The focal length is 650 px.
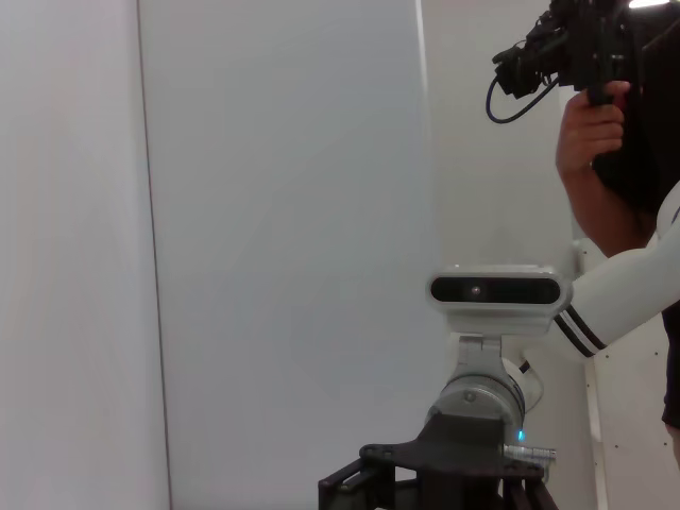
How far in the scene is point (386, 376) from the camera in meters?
0.810

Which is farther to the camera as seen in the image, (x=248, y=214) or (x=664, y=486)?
(x=664, y=486)

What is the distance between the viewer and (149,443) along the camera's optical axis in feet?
2.673

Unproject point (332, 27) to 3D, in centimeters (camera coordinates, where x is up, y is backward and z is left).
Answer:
(29.1, -82.1, 0.1)

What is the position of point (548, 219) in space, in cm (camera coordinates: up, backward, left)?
(9.1, -153.0, -50.7)

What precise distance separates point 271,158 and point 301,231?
102 millimetres

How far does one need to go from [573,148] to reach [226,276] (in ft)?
1.497

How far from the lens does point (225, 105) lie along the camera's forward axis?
84.8 cm

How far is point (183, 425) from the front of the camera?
854 mm

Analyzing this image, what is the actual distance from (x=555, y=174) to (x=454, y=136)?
0.826 ft

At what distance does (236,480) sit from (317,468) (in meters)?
0.109

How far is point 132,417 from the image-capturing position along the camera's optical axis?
0.781 m

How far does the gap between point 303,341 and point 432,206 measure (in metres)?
0.237

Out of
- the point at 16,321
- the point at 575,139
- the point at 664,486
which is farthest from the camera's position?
the point at 664,486

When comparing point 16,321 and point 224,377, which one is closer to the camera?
point 16,321

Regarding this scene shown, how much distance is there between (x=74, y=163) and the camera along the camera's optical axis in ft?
2.328

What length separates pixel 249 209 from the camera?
841mm

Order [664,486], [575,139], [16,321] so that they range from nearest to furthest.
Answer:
1. [16,321]
2. [575,139]
3. [664,486]

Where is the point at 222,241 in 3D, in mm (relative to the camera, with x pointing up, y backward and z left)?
(21, -848, 145)

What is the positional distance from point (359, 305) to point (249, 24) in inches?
15.32

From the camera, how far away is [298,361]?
32.72 inches

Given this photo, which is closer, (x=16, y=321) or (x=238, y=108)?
(x=16, y=321)

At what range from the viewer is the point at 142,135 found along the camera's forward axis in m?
0.866
